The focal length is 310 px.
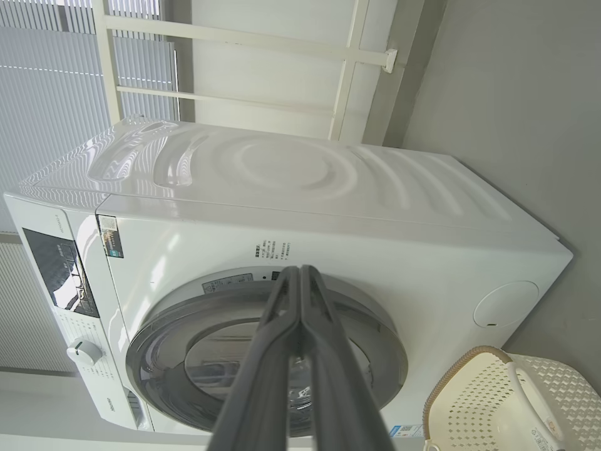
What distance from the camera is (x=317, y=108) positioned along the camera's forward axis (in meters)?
1.32

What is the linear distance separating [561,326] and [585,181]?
0.24 meters

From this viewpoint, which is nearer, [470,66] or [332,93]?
[470,66]

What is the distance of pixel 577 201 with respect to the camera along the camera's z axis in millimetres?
506

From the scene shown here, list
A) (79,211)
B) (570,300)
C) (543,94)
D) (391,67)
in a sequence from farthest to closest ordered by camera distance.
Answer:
(391,67) > (543,94) > (570,300) > (79,211)

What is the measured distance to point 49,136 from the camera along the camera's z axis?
1.44m

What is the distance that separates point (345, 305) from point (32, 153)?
1.80 m

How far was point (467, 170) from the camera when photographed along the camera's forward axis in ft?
2.50

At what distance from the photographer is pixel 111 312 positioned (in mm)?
471

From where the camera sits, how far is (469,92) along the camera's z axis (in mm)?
834

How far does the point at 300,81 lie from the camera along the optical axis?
4.166 feet

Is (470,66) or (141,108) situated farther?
(141,108)

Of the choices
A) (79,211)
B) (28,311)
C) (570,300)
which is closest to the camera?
(79,211)

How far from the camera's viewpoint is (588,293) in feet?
1.53

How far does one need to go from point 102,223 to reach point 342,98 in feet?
3.52

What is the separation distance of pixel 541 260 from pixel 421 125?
704 millimetres

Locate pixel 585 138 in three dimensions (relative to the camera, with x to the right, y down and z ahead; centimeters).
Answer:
(45.9, -14.0, 50.6)

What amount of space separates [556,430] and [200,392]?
0.58m

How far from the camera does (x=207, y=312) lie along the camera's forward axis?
0.41 m

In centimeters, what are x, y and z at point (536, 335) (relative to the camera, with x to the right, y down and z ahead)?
(42.3, 19.7, 54.1)

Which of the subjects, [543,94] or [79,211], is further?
[543,94]

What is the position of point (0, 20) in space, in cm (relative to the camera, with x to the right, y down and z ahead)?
(-121.1, -83.3, 119.5)

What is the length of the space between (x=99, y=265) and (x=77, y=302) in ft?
0.34
